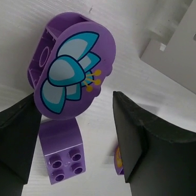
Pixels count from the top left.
[request] how far left-right is the purple brick at 61,150 relative to the hand
[reply] left: 11 millimeters
